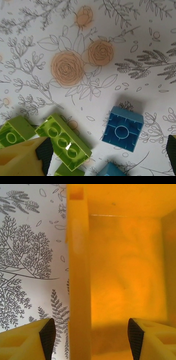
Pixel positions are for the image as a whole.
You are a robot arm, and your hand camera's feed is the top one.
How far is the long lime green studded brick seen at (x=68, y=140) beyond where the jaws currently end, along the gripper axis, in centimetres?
5.2
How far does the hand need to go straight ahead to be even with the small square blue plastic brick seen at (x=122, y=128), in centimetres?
4.2
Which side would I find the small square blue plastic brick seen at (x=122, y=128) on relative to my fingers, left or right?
right
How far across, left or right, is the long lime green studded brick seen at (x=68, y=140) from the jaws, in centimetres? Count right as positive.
-4.6
